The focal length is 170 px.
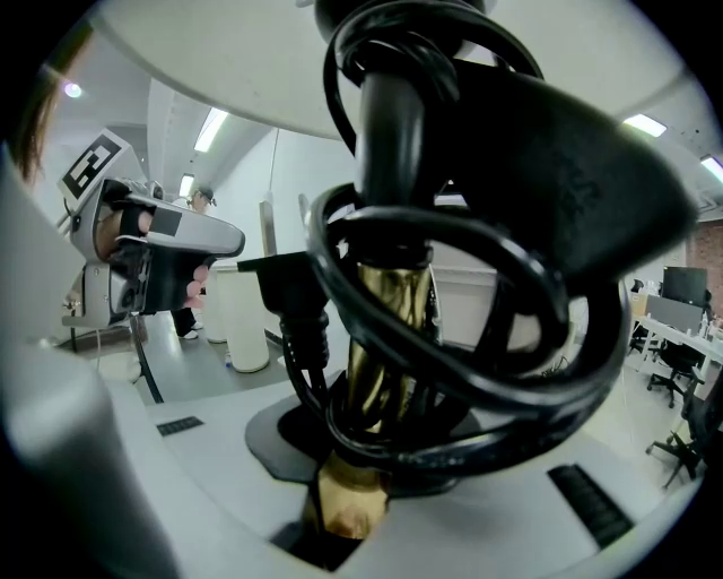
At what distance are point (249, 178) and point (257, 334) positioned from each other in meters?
1.700

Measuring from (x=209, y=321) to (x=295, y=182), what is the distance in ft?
4.894

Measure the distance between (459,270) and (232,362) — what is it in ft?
5.036

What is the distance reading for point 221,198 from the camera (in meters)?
2.054

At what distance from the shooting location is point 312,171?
3.242 ft

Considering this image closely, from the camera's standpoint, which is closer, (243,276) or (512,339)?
(512,339)

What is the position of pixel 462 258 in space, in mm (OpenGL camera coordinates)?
(382, 117, -608)

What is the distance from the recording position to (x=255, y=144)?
4.627 ft

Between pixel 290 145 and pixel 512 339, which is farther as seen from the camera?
pixel 290 145

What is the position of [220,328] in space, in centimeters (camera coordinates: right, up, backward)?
(-138.5, -38.7, -133.6)

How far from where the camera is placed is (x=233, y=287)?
925 millimetres

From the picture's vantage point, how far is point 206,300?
49.06 inches

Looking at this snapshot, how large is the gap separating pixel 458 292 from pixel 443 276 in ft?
0.292

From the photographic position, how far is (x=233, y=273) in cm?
91.1

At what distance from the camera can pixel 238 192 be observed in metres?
1.663

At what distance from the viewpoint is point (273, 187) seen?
1.242 meters
